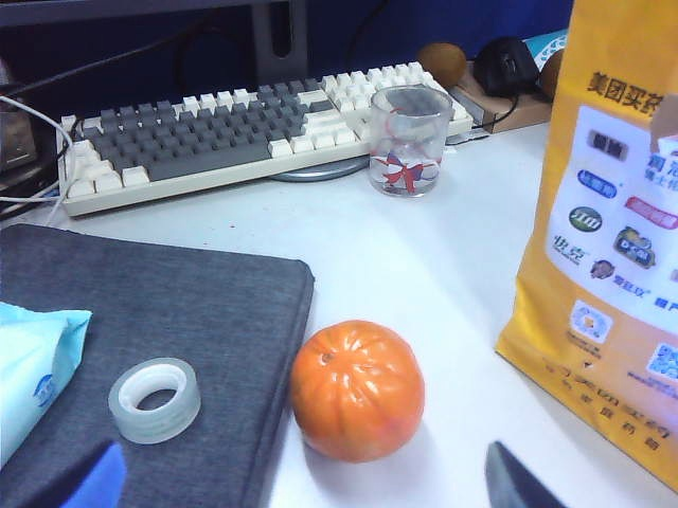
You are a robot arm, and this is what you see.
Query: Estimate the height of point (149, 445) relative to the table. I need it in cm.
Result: 2.4
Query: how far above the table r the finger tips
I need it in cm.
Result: 18.5
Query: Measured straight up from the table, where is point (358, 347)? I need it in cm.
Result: 7.0
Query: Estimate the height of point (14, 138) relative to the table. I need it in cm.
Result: 5.9
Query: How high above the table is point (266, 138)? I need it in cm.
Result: 4.1
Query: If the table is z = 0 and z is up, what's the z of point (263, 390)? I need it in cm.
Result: 2.4
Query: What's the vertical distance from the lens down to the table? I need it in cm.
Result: 27.5
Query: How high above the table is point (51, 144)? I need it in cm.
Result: 4.2
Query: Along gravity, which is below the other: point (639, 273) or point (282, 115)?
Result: point (282, 115)
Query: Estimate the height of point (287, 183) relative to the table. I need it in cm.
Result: 0.0
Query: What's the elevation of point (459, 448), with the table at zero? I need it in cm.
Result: 0.0
